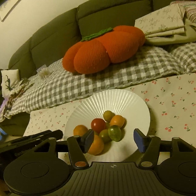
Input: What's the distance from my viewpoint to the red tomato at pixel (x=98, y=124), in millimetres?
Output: 259
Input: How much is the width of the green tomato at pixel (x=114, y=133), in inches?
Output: 1.1
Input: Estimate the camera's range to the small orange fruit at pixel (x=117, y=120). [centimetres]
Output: 24.9
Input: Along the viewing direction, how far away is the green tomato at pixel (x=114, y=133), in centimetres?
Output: 22.3
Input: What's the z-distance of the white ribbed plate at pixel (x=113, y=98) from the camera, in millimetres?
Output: 308
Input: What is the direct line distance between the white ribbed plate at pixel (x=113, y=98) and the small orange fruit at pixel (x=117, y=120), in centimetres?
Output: 8.0
